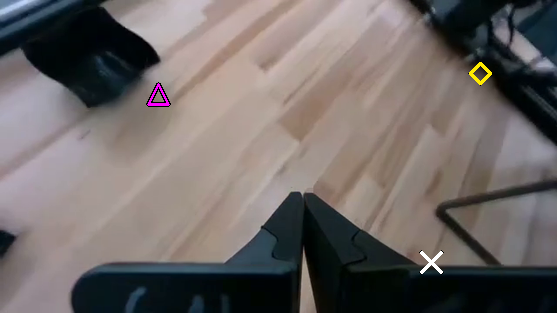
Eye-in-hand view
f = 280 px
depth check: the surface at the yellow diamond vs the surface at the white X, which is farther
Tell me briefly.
the surface at the yellow diamond

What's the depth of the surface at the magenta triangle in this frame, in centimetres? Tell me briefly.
Its depth is about 30.6 centimetres.

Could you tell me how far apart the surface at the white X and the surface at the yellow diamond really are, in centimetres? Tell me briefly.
The distance is about 37.1 centimetres.

